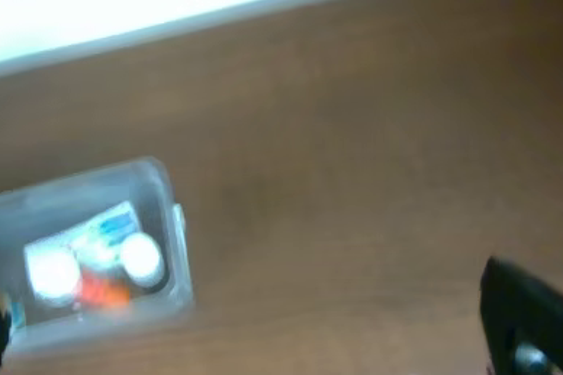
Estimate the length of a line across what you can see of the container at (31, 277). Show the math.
True size ~ 16.6 cm
Edge pixels: (10, 193), (49, 349)
Size in pixels = sqrt((49 - 10)**2 + (349 - 193)**2) = 161 px
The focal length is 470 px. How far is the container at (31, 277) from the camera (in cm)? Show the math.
Depth = focal length * true size / size in pixels = 470 * 16.6 / 161 = 48.5 cm
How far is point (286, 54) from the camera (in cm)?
61.3
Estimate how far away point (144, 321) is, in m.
0.471
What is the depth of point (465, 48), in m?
0.573
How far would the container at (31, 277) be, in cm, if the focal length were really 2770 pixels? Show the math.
Depth = focal length * true size / size in pixels = 2770 * 16.6 / 161 = 285.6 cm
